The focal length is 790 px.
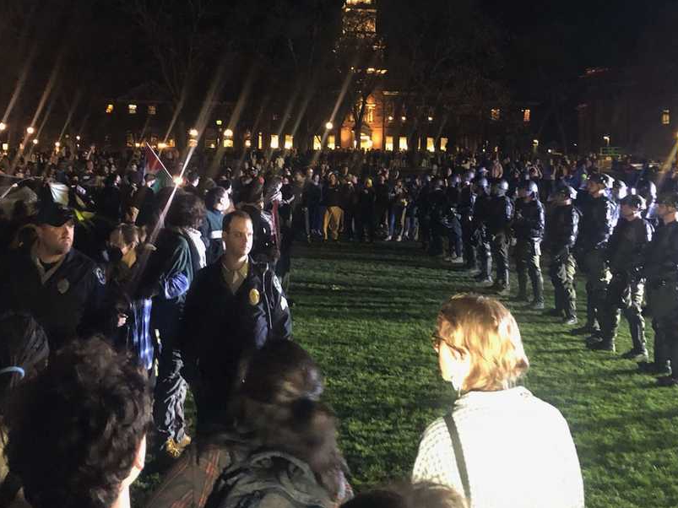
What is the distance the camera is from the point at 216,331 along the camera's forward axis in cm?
438

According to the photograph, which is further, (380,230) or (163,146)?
(163,146)

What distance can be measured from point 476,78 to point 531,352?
32.5 metres

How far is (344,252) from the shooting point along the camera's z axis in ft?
62.1

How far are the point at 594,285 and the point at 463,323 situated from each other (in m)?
8.05

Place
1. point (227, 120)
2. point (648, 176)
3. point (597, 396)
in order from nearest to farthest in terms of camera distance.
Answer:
1. point (597, 396)
2. point (648, 176)
3. point (227, 120)

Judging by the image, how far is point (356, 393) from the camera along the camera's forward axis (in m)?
7.77

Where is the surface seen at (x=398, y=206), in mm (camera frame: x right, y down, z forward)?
(1652, -1316, 21791)

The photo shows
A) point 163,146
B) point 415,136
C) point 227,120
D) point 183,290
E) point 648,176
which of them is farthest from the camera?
point 227,120

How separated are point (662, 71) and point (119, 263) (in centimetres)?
4785

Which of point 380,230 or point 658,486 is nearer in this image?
point 658,486

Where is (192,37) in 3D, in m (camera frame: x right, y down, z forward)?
(-6.76, -9.96, 36.11)

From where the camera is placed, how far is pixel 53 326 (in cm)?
457

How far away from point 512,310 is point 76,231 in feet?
22.0

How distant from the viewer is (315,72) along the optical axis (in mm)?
38367

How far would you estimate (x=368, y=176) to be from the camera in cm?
2367

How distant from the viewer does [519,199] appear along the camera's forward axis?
13.7m

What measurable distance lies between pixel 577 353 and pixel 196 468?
8.08 meters

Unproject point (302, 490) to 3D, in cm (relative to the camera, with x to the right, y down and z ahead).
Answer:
(-10, 67, 225)

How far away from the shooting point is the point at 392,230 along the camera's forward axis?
2175 centimetres

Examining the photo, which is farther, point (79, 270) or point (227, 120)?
point (227, 120)

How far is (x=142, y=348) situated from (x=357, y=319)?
601cm

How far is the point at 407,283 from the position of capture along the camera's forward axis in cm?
1447
